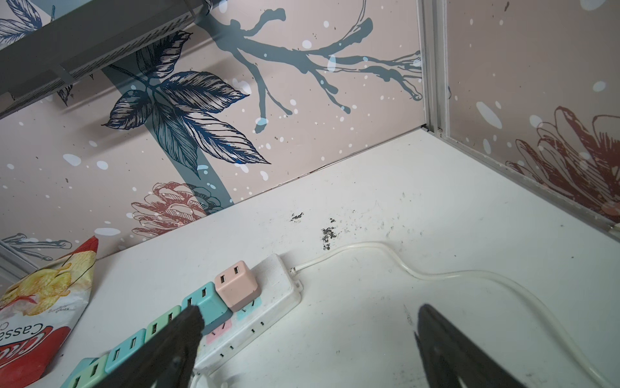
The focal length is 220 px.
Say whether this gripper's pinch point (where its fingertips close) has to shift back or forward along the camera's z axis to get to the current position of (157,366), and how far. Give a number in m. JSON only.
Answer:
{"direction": "back", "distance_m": 0.027}

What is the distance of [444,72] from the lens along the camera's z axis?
47.3 centimetres

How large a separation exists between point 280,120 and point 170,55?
0.253 meters

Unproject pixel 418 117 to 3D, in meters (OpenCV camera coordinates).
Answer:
(0.280, -0.175, 0.555)

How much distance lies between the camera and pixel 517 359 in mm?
181

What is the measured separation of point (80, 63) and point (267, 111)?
30.8cm

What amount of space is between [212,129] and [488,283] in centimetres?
56.7

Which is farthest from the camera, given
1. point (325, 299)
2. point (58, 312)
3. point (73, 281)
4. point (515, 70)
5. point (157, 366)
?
point (73, 281)

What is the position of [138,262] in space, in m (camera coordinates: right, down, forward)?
(-0.408, 0.162, 0.519)

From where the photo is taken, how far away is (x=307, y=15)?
1.434 ft

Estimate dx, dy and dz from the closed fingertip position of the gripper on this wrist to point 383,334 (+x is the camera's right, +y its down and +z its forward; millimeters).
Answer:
(80, 92, 135)

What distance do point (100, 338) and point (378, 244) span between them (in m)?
0.492

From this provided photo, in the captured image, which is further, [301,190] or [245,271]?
[301,190]

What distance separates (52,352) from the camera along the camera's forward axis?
1.209ft

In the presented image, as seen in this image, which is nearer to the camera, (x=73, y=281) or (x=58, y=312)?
(x=58, y=312)

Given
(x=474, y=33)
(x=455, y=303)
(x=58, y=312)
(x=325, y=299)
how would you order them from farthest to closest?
(x=58, y=312), (x=474, y=33), (x=325, y=299), (x=455, y=303)

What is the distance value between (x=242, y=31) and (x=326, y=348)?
53.1 cm

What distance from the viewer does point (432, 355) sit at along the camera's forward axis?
82mm

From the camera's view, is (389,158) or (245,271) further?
(389,158)

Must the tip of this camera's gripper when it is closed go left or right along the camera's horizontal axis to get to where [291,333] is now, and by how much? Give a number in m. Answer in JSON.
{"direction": "left", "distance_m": 0.021}

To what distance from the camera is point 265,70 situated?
0.479m

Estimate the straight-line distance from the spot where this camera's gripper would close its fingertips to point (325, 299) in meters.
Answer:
0.206

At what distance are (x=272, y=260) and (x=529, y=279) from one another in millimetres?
298

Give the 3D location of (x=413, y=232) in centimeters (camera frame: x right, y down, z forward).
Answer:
(15.0, 5.6, 31.2)

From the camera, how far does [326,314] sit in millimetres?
267

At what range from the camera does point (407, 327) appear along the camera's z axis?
22.7 centimetres

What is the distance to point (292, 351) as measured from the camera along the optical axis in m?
0.248
